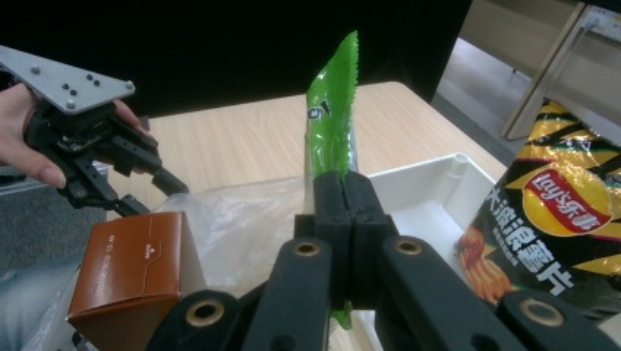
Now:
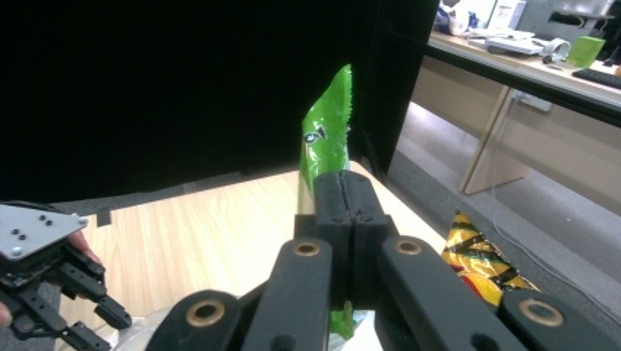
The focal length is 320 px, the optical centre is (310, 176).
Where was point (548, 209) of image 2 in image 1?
hidden
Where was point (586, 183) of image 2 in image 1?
out of view
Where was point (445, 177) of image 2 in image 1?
[487, 121]
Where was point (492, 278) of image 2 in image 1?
[591, 169]
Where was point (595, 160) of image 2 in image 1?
out of view
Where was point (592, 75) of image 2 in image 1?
out of view
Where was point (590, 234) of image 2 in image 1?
out of view
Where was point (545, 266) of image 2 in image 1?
hidden
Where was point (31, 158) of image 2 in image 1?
hidden
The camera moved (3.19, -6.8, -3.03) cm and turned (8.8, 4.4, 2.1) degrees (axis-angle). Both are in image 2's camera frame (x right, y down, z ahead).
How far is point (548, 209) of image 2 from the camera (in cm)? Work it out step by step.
In image 1: hidden, so can't triangulate
Depth ≈ 179.8 cm
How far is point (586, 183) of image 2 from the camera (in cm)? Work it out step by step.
In image 1: out of view, so can't triangulate
Depth ≈ 131.9 cm
